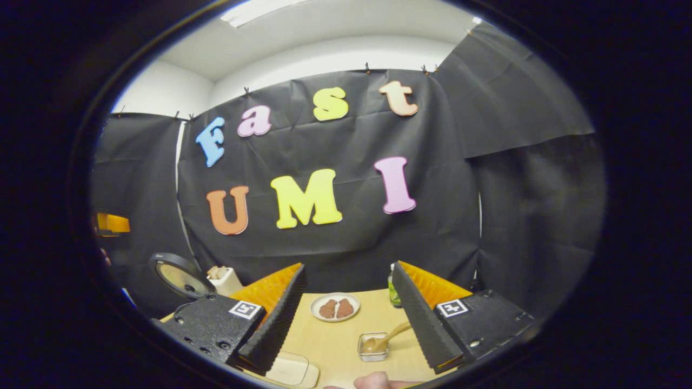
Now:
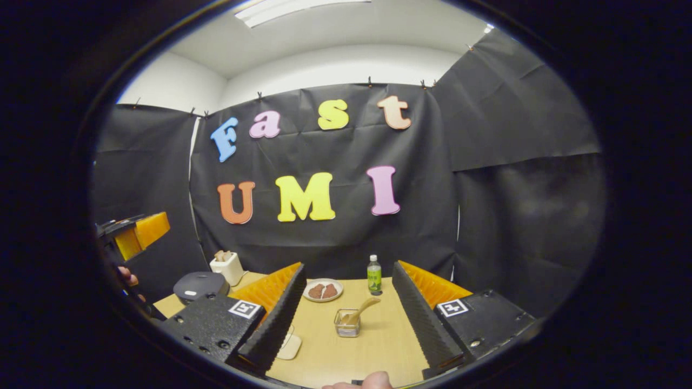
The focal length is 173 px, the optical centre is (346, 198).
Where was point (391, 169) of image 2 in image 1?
[402, 160]
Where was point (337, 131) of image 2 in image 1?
[335, 122]
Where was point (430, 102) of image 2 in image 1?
[435, 87]
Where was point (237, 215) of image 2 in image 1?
[230, 224]
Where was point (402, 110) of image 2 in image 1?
[406, 95]
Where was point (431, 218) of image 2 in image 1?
[451, 212]
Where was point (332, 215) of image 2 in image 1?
[338, 217]
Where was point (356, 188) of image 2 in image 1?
[363, 184]
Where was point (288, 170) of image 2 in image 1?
[284, 169]
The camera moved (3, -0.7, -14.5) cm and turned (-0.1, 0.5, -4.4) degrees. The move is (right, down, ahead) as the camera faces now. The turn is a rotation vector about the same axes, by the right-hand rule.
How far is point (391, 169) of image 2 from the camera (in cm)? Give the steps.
Match in image 1: (402, 160)
Lens distortion: too large to triangulate
Depth ≈ 97.1 cm
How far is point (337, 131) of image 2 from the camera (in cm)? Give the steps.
Match in image 1: (335, 122)
Lens distortion: too large to triangulate
Depth ≈ 100.6 cm
